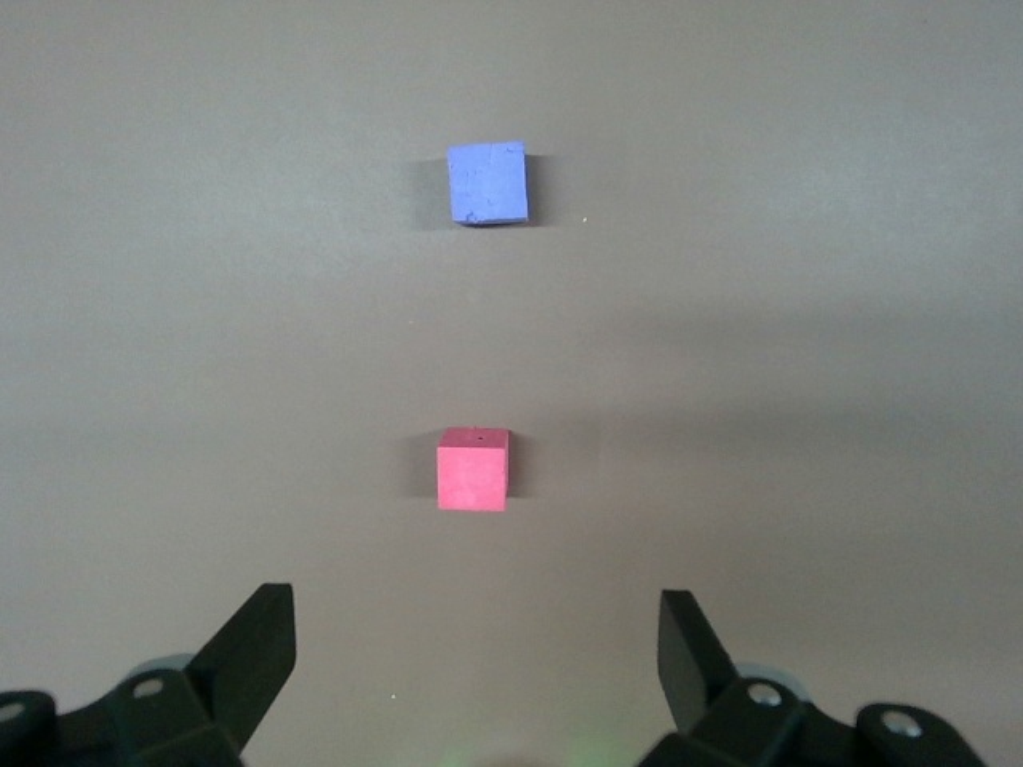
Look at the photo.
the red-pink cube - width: 2.4 inches
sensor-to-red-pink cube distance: 21.4 inches
